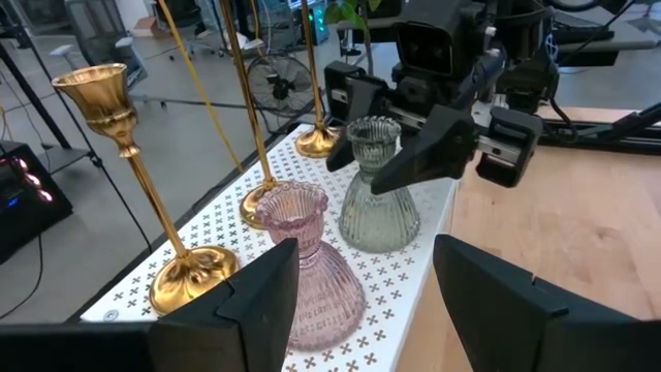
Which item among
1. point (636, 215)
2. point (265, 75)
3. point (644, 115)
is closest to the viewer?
point (636, 215)

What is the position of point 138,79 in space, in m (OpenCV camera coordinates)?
(-1.867, -1.060, 3.184)

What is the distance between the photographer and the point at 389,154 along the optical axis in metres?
0.238

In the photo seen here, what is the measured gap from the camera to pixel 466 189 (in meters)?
0.523

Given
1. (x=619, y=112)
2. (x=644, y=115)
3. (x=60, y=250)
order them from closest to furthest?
(x=644, y=115) < (x=619, y=112) < (x=60, y=250)

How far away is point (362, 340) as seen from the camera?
0.669 feet

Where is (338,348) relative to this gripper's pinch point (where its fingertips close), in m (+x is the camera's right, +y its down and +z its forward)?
(-0.007, 0.077, 0.092)

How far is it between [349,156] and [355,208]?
0.040m

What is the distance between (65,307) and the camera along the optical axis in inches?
58.33

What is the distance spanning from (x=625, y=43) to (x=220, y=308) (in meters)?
1.108

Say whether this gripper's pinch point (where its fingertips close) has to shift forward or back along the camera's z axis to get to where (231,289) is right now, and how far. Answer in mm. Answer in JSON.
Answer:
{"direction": "back", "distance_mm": 40}

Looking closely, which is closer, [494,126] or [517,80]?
[494,126]

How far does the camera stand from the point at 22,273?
168.2cm

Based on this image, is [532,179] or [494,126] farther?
[532,179]

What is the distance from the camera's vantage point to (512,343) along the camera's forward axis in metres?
0.066

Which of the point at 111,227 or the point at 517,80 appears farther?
the point at 111,227

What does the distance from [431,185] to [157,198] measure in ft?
0.763

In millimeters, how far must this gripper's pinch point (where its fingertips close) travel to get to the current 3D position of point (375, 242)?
149

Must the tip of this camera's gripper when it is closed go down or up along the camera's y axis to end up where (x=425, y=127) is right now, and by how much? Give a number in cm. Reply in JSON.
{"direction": "up", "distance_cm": 6.2}

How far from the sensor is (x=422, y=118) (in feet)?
0.873

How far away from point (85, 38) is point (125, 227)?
2470mm

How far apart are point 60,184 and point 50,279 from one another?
1.030 metres

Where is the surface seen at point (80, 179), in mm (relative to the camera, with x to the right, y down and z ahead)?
(-1830, -74, 2391)

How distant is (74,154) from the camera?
2470 mm

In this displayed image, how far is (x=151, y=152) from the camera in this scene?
264.2cm

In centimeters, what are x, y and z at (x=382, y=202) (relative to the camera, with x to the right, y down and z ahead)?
(3.6, 0.9, 24.7)

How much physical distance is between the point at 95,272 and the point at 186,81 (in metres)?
2.881
